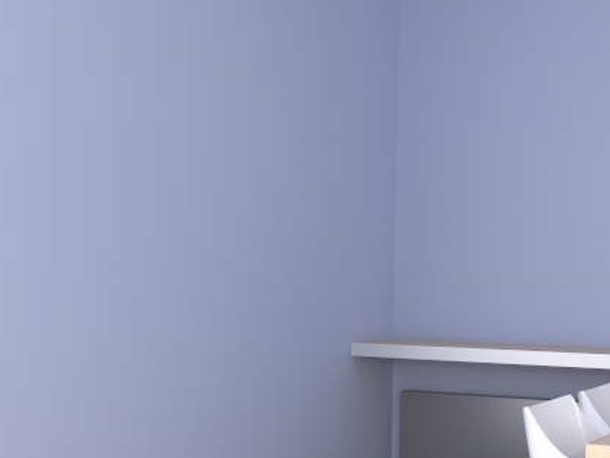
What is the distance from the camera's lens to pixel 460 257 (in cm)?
622

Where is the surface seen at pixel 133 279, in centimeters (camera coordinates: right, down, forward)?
(-59, 18, 454)

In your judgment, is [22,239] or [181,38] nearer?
[22,239]

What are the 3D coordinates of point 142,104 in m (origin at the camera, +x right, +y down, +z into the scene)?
(-0.56, -0.43, 4.59)

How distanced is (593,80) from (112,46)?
2470 mm

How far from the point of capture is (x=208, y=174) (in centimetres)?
495

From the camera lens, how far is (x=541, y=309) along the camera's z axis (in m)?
6.01

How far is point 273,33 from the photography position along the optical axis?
5.37 metres

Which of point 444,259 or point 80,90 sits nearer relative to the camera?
point 80,90

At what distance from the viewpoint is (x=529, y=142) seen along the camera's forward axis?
6.07m

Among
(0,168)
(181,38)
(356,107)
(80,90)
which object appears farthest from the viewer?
(356,107)

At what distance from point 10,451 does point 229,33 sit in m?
1.90

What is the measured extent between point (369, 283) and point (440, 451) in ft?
2.92

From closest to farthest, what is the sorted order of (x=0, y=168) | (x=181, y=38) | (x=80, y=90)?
1. (x=0, y=168)
2. (x=80, y=90)
3. (x=181, y=38)

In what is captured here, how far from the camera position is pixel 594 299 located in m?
5.88

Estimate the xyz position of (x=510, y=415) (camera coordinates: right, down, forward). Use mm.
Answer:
(975, 882, 5978)

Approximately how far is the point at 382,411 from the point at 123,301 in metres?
2.15

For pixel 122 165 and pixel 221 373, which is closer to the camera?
pixel 122 165

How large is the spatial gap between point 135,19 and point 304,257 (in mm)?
1453

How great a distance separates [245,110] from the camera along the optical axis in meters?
5.17

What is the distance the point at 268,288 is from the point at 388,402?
1.31m

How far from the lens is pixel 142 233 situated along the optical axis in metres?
4.58

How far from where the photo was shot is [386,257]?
6310 millimetres
